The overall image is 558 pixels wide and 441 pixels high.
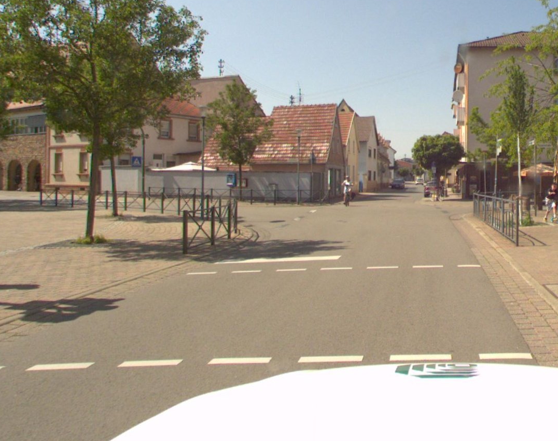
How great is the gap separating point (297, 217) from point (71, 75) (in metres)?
11.1

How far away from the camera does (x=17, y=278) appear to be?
9490 mm

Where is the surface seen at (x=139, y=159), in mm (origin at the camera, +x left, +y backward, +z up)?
(9401, -40992, 4523)

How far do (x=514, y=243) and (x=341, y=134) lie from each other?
3346cm

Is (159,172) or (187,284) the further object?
(159,172)

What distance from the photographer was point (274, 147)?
41320mm

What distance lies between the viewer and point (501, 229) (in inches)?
461

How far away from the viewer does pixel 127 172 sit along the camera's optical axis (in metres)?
42.6

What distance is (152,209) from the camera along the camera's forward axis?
30356 mm

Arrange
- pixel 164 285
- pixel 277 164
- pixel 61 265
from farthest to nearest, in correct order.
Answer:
pixel 277 164 > pixel 61 265 > pixel 164 285

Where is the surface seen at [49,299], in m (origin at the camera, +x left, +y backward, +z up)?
(2.78, -7.82, -0.96)

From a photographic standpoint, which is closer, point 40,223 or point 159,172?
point 40,223

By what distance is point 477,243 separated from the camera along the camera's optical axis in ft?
35.7

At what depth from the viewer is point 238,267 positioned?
31.6ft

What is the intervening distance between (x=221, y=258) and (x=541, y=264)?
6426 millimetres

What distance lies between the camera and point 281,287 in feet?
24.3

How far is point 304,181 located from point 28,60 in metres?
23.6

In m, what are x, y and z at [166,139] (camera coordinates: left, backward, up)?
(9.31, -49.49, 7.33)

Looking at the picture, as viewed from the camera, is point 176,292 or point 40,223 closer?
point 176,292

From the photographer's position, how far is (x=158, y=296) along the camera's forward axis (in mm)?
7558

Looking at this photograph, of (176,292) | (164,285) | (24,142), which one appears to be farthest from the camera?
(24,142)

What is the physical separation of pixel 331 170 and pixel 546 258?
33.1 meters

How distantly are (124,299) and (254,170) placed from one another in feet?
112
